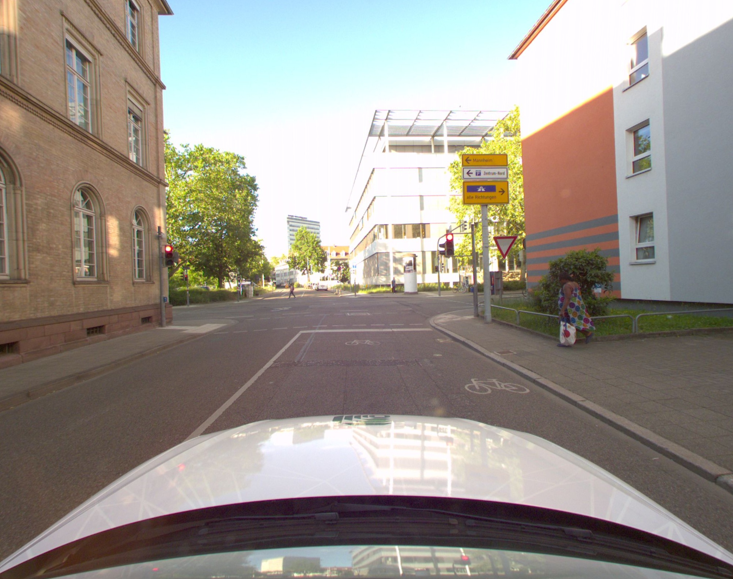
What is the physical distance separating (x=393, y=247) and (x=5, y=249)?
41.8 metres

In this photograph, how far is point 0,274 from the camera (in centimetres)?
726

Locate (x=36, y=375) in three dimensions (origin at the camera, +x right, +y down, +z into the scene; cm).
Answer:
(-611, 158, 638)

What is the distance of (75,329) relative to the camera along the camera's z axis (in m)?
9.10

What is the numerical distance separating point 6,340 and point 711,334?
14510 mm

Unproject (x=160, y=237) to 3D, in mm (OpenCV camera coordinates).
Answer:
(-8221, -2033, 13737)

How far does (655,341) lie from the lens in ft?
23.8

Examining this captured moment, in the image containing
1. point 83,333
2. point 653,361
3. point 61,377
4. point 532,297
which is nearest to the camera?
point 653,361

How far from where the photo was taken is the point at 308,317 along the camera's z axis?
15.8 m

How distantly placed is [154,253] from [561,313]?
1423 cm

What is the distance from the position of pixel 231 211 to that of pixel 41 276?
2643 centimetres

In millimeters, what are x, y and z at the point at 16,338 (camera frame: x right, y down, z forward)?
(-7438, 1017, 7293)

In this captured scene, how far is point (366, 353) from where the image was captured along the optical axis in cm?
772

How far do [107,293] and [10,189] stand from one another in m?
3.98

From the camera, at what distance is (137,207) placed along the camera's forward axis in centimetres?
1266

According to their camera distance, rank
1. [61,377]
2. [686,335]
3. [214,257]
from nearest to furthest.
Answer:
[61,377] < [686,335] < [214,257]

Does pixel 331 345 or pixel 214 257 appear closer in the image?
pixel 331 345

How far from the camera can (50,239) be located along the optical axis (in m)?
8.45

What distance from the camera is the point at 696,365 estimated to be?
552 centimetres

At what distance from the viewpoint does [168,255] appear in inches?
541

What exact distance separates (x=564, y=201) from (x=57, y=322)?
1734 cm

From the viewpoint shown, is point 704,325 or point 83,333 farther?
point 83,333

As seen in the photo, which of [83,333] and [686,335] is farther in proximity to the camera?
[83,333]
